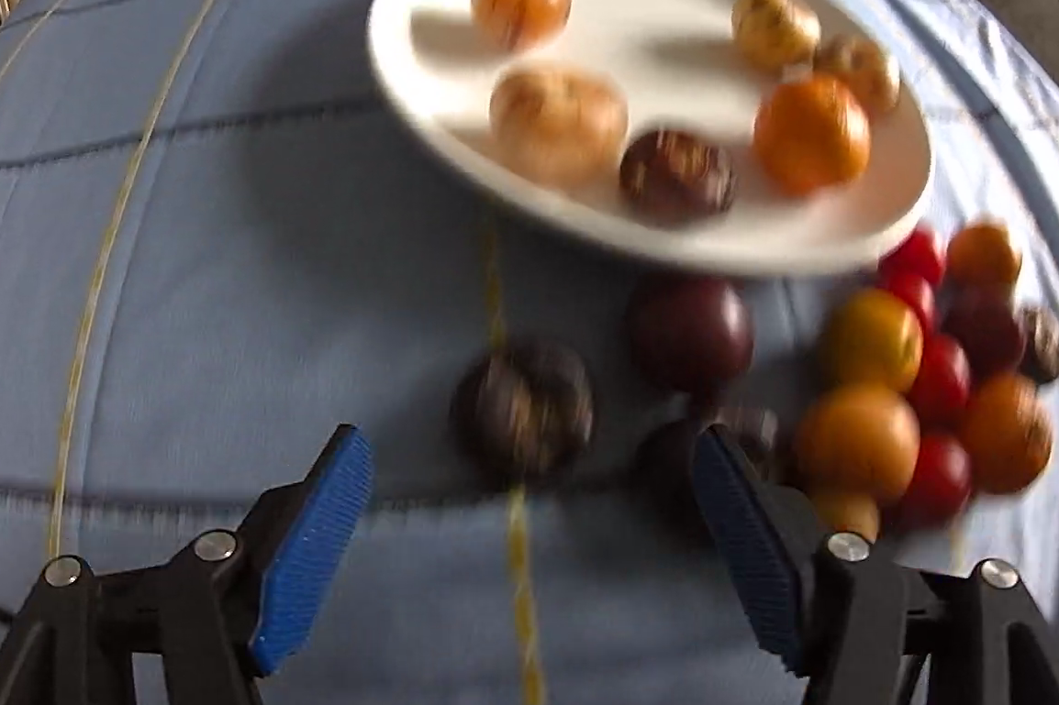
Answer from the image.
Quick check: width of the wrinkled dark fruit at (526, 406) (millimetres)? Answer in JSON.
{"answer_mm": 39}
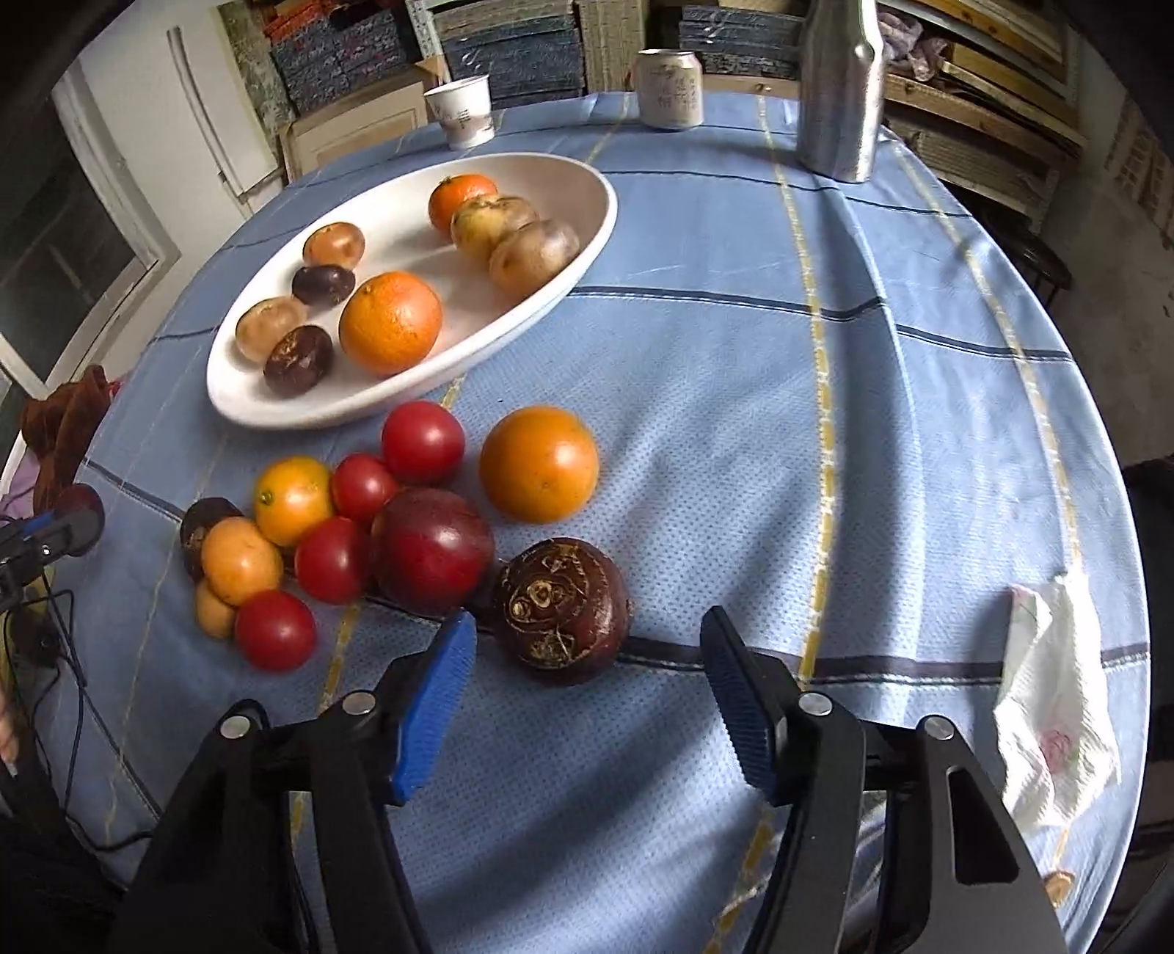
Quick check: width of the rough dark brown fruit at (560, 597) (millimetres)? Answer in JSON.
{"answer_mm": 40}
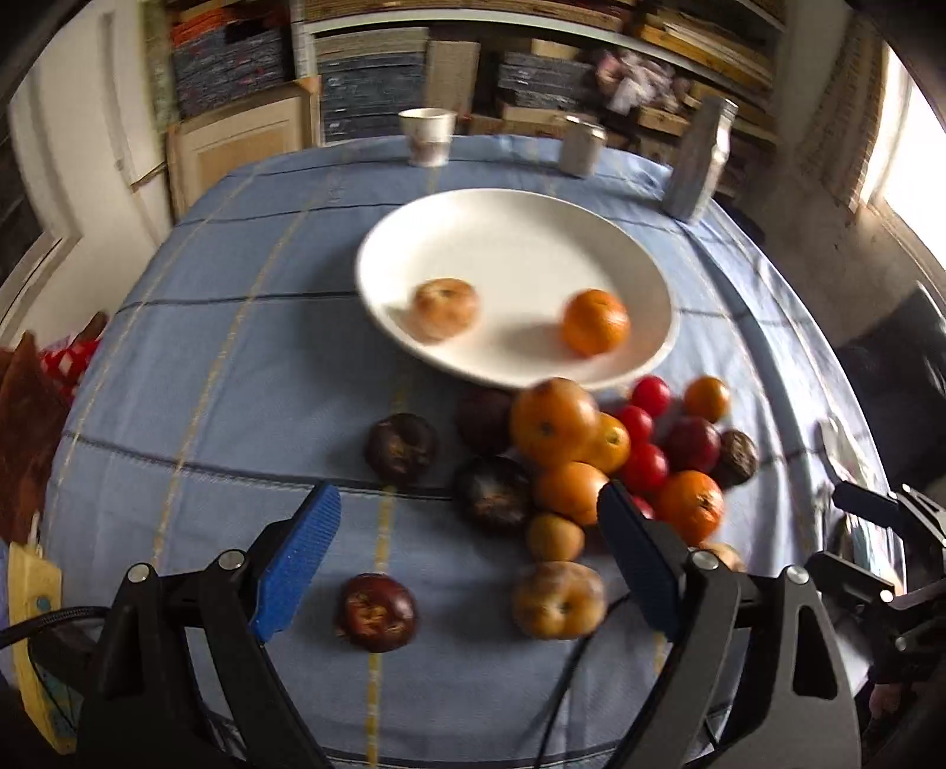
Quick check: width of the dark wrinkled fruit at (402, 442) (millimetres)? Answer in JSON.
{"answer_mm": 40}
